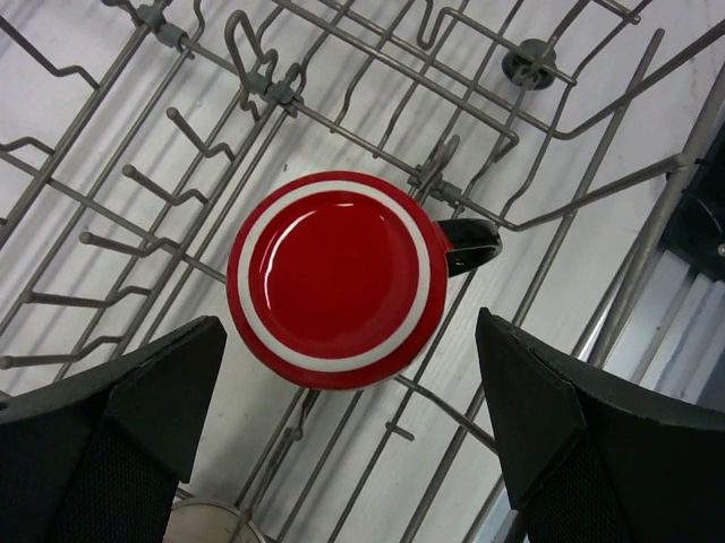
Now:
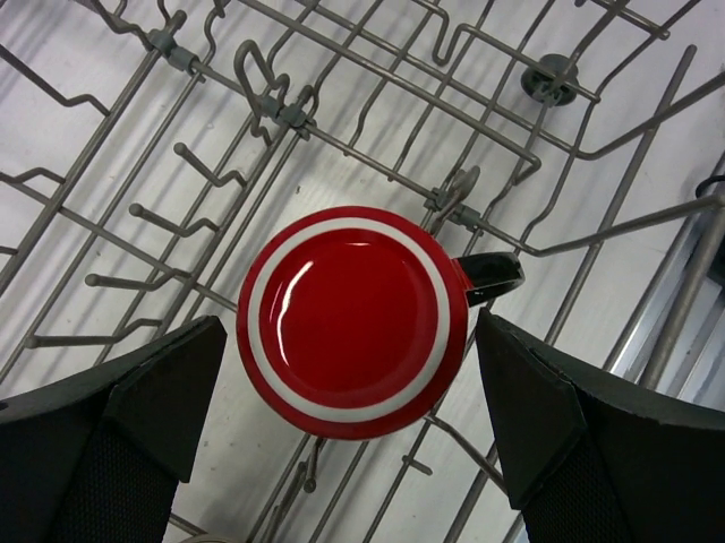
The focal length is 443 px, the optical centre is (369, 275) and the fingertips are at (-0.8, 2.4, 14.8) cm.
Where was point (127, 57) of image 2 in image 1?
[115, 33]
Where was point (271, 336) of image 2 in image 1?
[260, 292]
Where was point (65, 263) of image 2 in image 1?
[53, 234]
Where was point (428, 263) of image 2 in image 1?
[411, 222]
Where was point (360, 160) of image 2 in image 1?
[347, 137]
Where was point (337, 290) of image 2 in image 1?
[324, 248]
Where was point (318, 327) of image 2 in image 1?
[307, 283]
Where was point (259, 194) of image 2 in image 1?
[248, 168]
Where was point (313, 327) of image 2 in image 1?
[301, 283]
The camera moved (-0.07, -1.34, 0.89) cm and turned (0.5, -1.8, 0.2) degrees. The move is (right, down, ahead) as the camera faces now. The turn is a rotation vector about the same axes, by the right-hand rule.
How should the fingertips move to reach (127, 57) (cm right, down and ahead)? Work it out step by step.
In image 1: (115, 33)
Lens distortion: small
Without the rotation = (115, 33) rotated by (-0.5, 1.8, -0.2) degrees = (133, 43)
Disparity in y = 43 - 57 = -14 px
Pixels from centre = 43 - 275 = -232 px
Depth = (focal length * move down - pixels from centre * move ahead) / disparity = (443 * (-1.34) - (-232) * 0.89) / (-14) = (-593.62 - (-206.48)) / (-14) = -387.14 / (-14) = 27.7 cm
Right of the camera: about -15.4 cm
Down from the camera: about -13.8 cm
From the fingertips = (right, down, depth) - fingertips = (-15.4, -13.8, 27.7) - (-0.8, 2.4, 14.8) = (-14.6, -16.2, 12.9) cm
Between the fingers? no
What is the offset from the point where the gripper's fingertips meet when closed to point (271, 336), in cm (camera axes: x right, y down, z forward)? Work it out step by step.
In image 1: (260, 292)
Lens distortion: small
Without the rotation = (260, 292) rotated by (-0.5, 1.8, -0.2) degrees = (275, 296)
Disparity in y = 296 - 336 = -40 px
Pixels from centre = 296 - 275 = 21 px
Depth = (focal length * move down - pixels from centre * move ahead) / disparity = (443 * (-1.34) - 21 * 0.89) / (-40) = (-593.62 - 18.69) / (-40) = -612.31 / (-40) = 15.3 cm
Right of the camera = (x - centre x) * depth / focal length = (271 - 369) * 15.3 / 443 = -3.4 cm
Down from the camera = (y - centre y) * depth / focal length = (336 - 275) * 15.3 / 443 = 2.1 cm
From the fingertips = (right, down, depth) - fingertips = (-3.4, 2.1, 15.3) - (-0.8, 2.4, 14.8) = (-2.6, -0.3, 0.5) cm
Between the fingers? maybe
